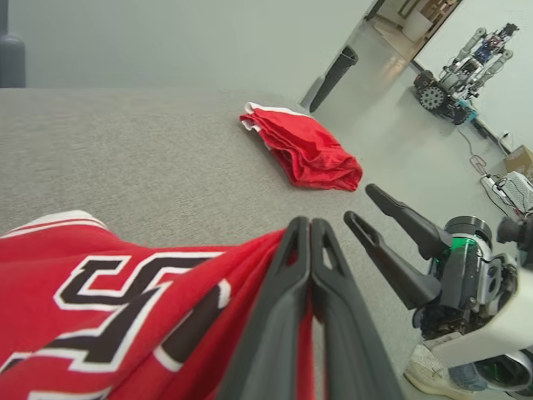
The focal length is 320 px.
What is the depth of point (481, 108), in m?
3.316
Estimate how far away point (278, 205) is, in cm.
37.9
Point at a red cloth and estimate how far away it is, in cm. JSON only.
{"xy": [314, 159], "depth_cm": 39.0}
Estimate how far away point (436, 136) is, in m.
2.651
